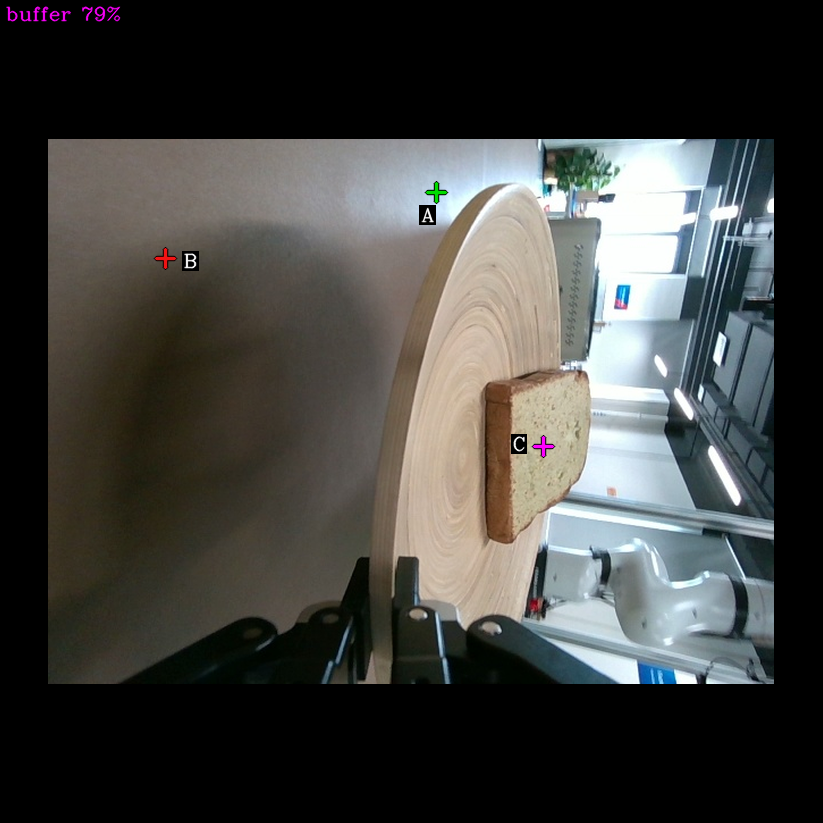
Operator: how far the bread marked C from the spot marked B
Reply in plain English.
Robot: In the real scene, the bread marked C and the spot marked B are separated by 233 millimeters, point to point.
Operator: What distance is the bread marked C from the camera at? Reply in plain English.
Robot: The camera sees the bread marked C at a depth of 290 millimeters.
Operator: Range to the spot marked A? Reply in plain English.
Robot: The camera depth at the spot marked A is 464 millimeters.
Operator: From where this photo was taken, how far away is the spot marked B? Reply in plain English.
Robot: The camera is separated from the spot marked B by 166 millimeters.
